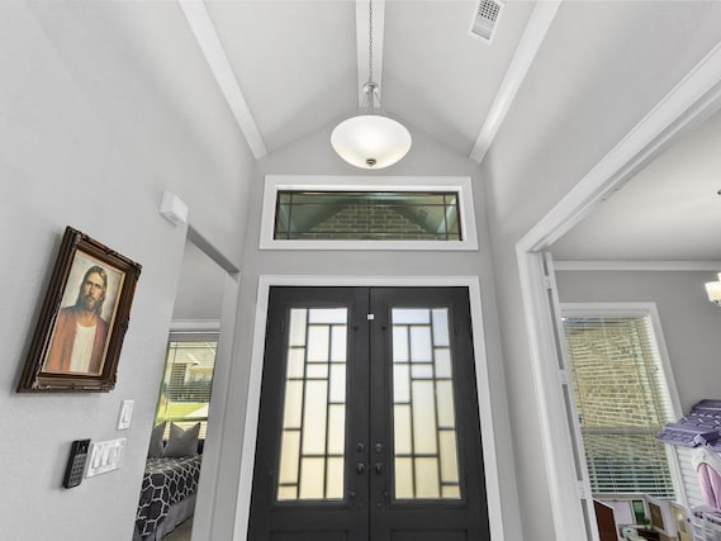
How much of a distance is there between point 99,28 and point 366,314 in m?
2.17

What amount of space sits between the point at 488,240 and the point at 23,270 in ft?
9.13

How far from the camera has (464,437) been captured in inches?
103

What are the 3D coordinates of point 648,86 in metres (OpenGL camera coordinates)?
(1.06, 0.67, -1.33)

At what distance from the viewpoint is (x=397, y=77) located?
3.01 m

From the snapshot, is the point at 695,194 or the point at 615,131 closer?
the point at 615,131

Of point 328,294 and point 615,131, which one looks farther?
point 328,294

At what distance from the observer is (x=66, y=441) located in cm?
131

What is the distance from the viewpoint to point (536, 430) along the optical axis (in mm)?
2166

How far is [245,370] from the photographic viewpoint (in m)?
2.77

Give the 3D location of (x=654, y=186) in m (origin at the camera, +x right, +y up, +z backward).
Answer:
(2.24, 0.63, -2.76)

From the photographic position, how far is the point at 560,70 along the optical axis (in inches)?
75.9

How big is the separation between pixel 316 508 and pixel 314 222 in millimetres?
2121

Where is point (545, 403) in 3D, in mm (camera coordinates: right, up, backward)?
(1037, -744, -2056)

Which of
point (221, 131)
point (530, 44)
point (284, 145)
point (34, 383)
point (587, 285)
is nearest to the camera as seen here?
point (34, 383)

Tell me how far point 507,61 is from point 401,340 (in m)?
2.02

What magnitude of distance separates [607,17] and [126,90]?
6.72ft

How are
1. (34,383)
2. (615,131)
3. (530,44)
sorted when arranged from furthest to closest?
(530,44) → (615,131) → (34,383)

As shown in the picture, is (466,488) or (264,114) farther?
(264,114)

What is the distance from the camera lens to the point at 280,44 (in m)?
2.51

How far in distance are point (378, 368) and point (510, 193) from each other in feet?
5.17

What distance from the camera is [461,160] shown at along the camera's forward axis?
3.31m

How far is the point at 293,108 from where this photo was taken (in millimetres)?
3058
